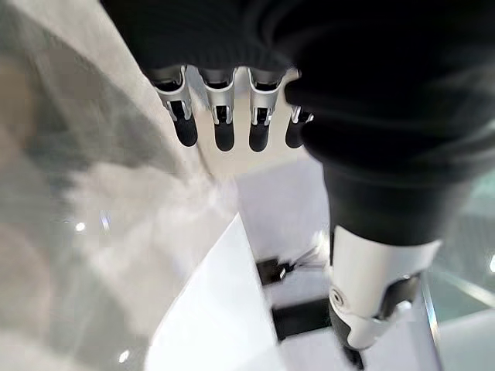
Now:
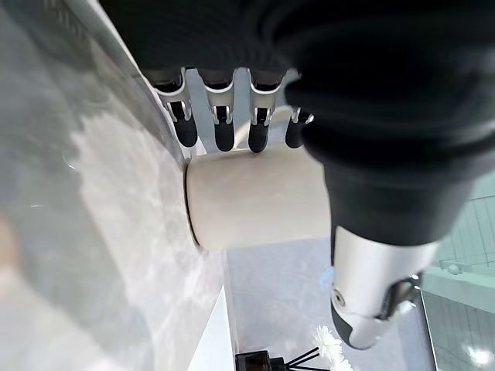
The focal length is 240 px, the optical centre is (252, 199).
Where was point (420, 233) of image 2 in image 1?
on the gripper
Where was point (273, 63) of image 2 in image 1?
on the gripper
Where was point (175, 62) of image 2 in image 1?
on the gripper
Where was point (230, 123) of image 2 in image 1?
on the gripper
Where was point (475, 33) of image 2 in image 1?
on the gripper
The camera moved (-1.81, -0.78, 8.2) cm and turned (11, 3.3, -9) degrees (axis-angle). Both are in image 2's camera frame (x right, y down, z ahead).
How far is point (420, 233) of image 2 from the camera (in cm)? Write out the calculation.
Same point in image 1: it moves with the camera, so can't triangulate
Depth ≈ 6.1 cm
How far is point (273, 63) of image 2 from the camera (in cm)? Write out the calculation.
Same point in image 1: it moves with the camera, so can't triangulate
Depth ≈ 6.2 cm
